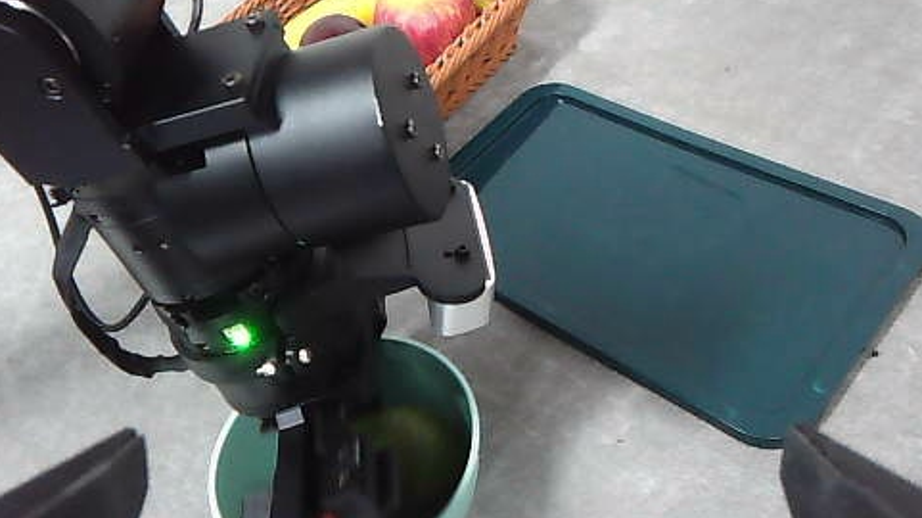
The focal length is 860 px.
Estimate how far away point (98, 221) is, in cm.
26.5
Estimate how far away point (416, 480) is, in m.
0.375
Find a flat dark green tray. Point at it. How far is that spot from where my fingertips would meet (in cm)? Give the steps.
Where the fingertips would meet: at (470, 454), depth ≈ 12.3 cm
Flat dark green tray: at (698, 259), depth ≈ 46.9 cm
Forward = object depth - fingertip depth = 46.9 - 12.3 = 34.6 cm
Right of the fingertips ≈ 12.6 cm
Down from the fingertips ≈ -2.2 cm
Total distance = sqrt(forward^2 + right^2 + down^2) = sqrt(34.6^2 + 12.6^2 + (-2.2)^2) = 36.9 cm
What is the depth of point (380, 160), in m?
0.249
